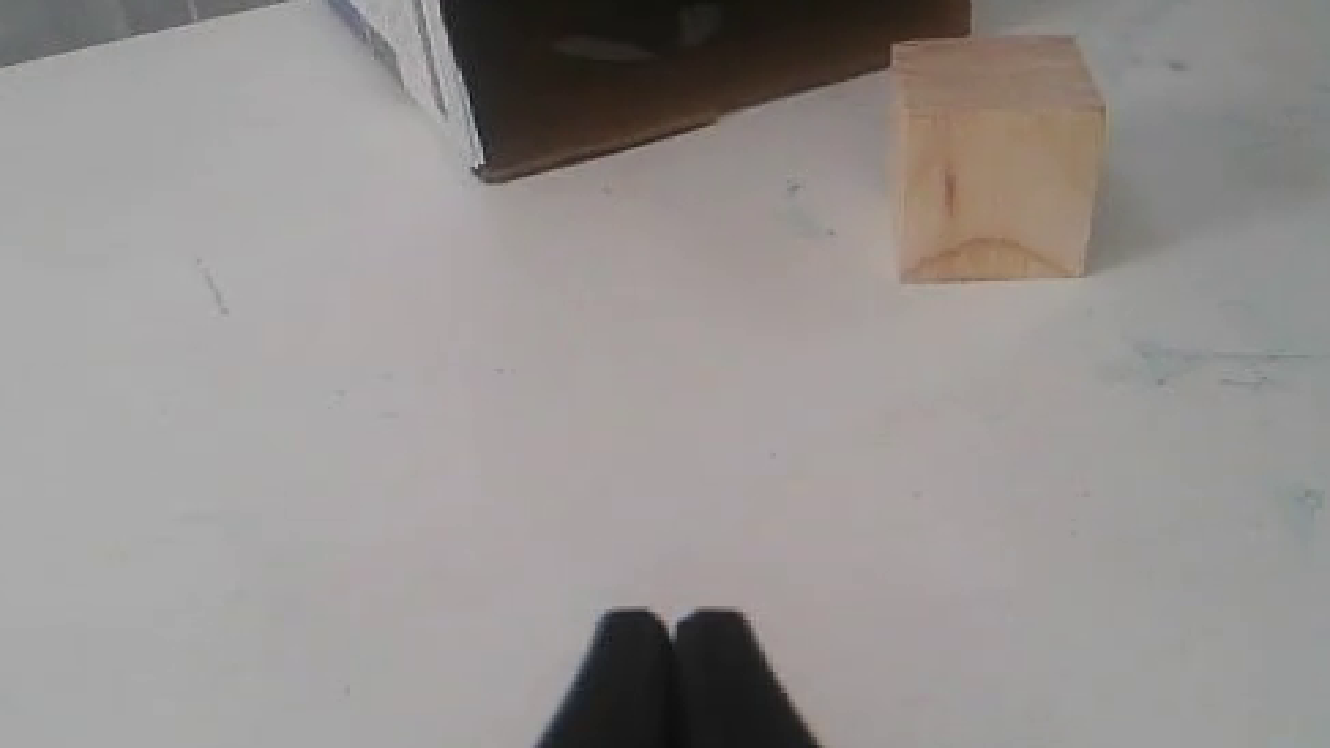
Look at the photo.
Question: Not the length, the width: how wide is the pale wooden cube? Answer in a sentence.
Answer: The pale wooden cube is roughly 2.5 inches across.

Question: How far is the pale wooden cube from where the picture was taken? Answer in a sentence.
Answer: The distance between the lens and the pale wooden cube is 16.2 inches.

